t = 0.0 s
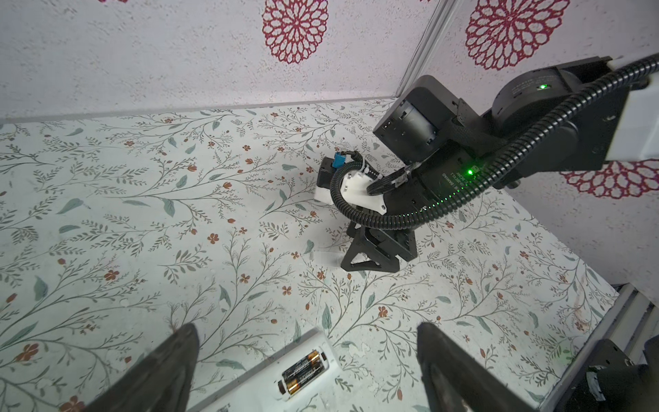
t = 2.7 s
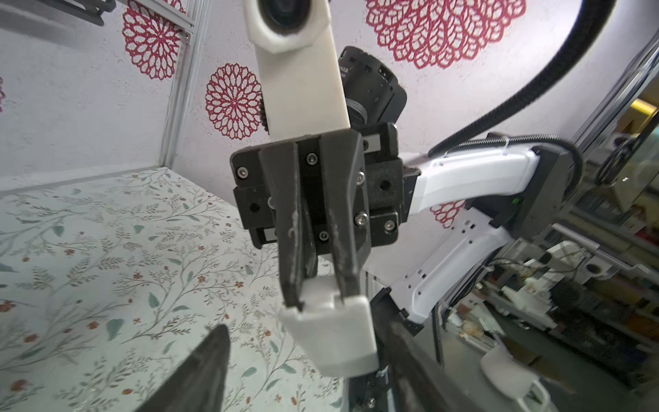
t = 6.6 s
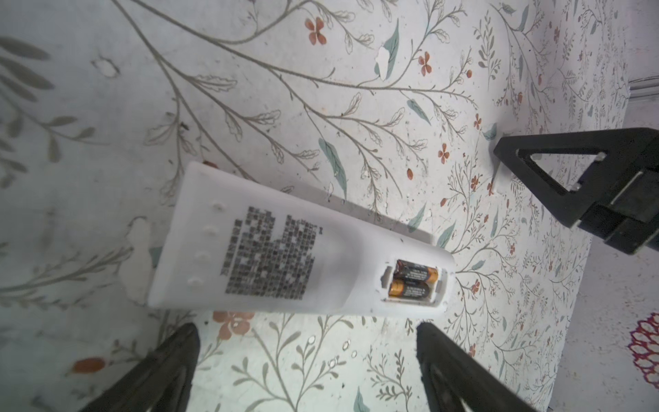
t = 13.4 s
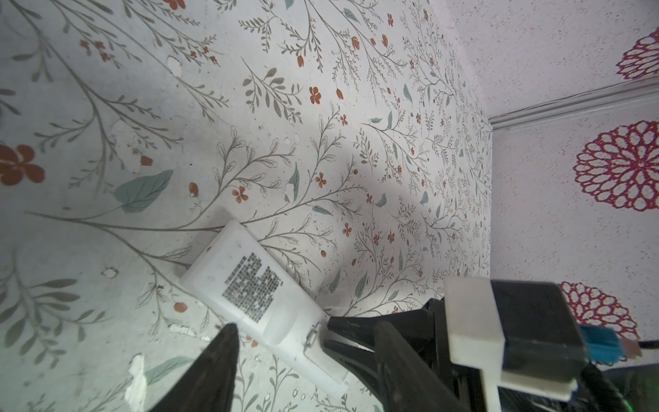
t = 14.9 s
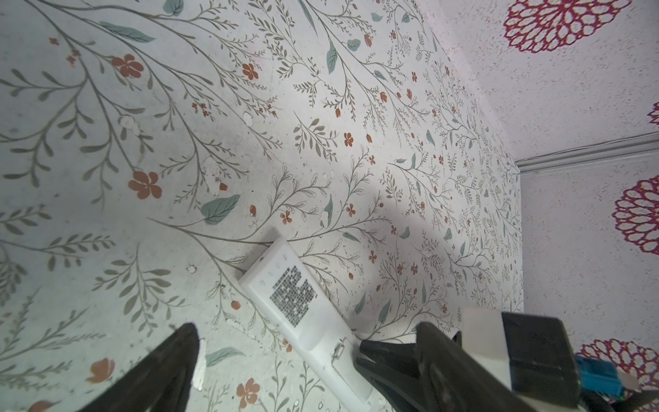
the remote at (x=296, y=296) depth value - 191 mm
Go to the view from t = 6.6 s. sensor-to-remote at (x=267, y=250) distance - 91 mm
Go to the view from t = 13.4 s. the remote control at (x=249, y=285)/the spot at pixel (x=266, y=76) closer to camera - the remote control at (x=249, y=285)
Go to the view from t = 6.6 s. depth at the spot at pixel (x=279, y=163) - 110 mm
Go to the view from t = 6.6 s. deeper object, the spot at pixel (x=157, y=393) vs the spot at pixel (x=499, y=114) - the spot at pixel (x=499, y=114)
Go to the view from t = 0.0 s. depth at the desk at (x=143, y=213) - 357 mm
